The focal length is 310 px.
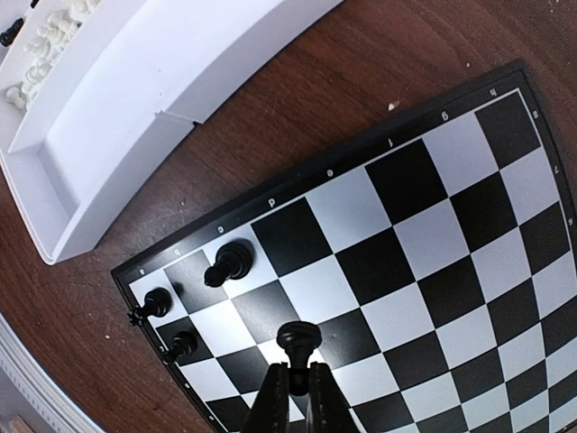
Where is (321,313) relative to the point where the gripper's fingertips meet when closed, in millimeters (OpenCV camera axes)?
(13, -2, 62)

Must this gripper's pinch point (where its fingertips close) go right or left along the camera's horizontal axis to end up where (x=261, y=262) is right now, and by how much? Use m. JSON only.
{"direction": "left", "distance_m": 0.018}

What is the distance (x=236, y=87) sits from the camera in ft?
0.520

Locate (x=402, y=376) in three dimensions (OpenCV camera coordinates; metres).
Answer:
(0.063, 0.093, 0.151)

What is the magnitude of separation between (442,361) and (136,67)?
26.2 cm

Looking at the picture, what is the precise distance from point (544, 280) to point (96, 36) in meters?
0.319

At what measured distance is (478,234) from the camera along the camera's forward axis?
0.441 feet

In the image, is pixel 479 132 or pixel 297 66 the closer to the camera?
pixel 479 132

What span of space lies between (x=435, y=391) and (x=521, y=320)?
0.218 feet

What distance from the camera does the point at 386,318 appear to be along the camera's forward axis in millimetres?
149

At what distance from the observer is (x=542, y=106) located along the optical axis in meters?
0.118

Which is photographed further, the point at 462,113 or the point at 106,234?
the point at 106,234

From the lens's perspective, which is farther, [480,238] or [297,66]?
[297,66]

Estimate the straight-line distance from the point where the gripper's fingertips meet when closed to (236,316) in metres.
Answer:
0.079

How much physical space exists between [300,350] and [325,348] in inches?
2.85

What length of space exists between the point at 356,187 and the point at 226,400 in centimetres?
15.9

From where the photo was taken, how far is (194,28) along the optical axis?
0.158 metres

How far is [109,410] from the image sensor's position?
22.9 cm

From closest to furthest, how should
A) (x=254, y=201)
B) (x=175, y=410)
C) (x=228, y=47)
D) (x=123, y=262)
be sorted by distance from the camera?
(x=228, y=47) < (x=254, y=201) < (x=123, y=262) < (x=175, y=410)

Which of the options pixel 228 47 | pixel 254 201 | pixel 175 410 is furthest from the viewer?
pixel 175 410

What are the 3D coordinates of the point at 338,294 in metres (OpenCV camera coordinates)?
(0.023, 0.041, 0.151)

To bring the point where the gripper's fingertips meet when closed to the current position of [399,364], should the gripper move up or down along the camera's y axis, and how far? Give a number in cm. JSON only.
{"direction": "down", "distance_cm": 3.0}

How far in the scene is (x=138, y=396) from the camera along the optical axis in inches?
8.45

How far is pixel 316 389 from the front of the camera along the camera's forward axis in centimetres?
7.4

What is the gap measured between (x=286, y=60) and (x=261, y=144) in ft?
0.163

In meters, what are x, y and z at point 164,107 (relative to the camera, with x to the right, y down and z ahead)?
(-0.059, -0.049, 0.128)

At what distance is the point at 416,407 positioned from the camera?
0.152 meters
